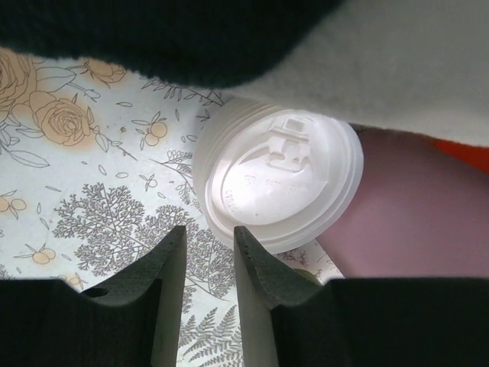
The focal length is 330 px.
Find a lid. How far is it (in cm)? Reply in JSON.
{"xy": [278, 164], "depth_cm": 17.7}
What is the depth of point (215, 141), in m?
0.17
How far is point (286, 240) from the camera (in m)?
0.20
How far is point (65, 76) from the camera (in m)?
0.17
